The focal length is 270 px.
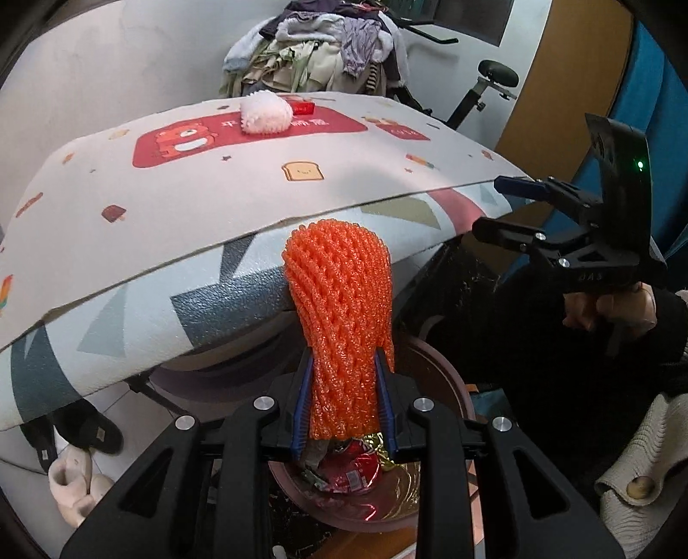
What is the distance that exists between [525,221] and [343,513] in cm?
103.9

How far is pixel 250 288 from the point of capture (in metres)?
0.17

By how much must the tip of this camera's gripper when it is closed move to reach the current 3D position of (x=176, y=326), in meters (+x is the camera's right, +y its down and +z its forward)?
(-0.101, -0.010, 0.008)

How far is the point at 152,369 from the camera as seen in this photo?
13.0 centimetres

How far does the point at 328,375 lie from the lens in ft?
0.34

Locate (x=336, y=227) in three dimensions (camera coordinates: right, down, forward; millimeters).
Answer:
(-3, -33, 149)

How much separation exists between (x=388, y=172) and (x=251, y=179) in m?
0.16

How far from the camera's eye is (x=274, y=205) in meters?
0.21

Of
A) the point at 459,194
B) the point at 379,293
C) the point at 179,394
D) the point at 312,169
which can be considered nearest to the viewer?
the point at 379,293

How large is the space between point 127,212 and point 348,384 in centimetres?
24.1

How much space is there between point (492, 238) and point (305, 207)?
15.2 cm

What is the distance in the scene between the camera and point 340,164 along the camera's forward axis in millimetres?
285

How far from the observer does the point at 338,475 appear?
0.35 m

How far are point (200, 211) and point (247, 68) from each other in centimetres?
104.1

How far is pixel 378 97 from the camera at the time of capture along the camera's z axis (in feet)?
2.21

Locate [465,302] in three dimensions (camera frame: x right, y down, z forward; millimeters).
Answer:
(453, 60, 895)

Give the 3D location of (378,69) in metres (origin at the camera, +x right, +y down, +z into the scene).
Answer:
(0.147, -0.867, 0.793)

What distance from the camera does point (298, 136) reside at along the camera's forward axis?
0.32 m

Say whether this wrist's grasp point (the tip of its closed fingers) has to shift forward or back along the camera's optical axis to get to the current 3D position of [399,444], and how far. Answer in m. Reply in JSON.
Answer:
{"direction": "back", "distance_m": 0.068}

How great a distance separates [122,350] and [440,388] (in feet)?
1.20

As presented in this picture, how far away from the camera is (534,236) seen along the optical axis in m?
0.13

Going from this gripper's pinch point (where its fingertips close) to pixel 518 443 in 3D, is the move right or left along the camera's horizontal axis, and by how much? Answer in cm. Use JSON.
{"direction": "right", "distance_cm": 5.0}

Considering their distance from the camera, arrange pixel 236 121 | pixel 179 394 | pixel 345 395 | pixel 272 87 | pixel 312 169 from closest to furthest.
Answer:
1. pixel 345 395
2. pixel 312 169
3. pixel 236 121
4. pixel 179 394
5. pixel 272 87

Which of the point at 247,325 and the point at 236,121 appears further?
the point at 236,121

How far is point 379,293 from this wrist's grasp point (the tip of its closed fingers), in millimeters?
37

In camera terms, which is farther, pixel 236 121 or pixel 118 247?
pixel 236 121
